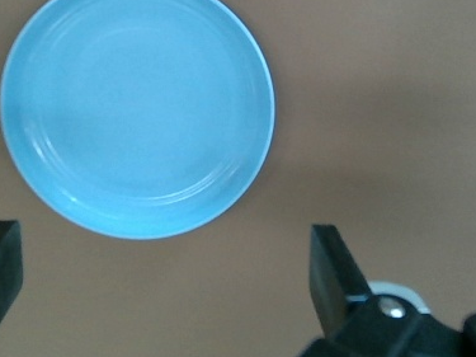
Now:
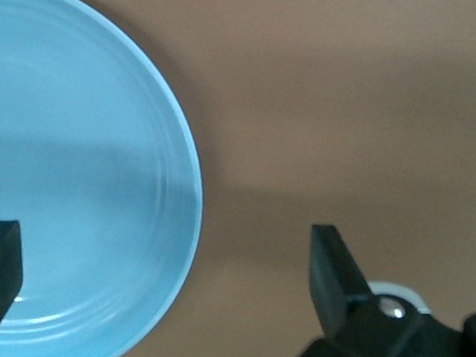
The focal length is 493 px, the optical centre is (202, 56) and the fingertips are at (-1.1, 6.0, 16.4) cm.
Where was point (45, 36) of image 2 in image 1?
[179, 15]
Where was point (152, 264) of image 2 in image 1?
[227, 175]
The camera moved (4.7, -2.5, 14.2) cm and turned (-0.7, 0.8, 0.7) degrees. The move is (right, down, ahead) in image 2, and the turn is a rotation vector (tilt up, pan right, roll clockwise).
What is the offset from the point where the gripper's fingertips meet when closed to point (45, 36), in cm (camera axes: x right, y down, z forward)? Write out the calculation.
Same point in image 1: (179, 15)
Lens distortion: small
Corrected for the turn = (179, 15) rotated by (0.7, -0.8, -0.7) degrees = (172, 9)
Disparity in x = 172 − 45 = 127 px
Pixels from centre = 172 − 202 = -30 px
Depth = (focal length × move right − pixels from centre × move ahead) ÷ disparity = (493 × 4.7 − (-30) × 14.2) ÷ 127 = (2317.1 − (-426)) ÷ 127 = 2743.1 ÷ 127 = 21.6 cm
Right of the camera = (x − centre x) × depth ÷ focal length = (45 − 202) × 21.6 ÷ 493 = -6.9 cm
Down from the camera = (y − centre y) × depth ÷ focal length = (36 − 56) × 21.6 ÷ 493 = -0.9 cm
From the fingertips = (right, down, depth) − fingertips = (-6.9, -0.9, 21.6) − (-1.1, 6.0, 16.4) = (-5.8, -6.9, 5.2) cm
Between the fingers? no
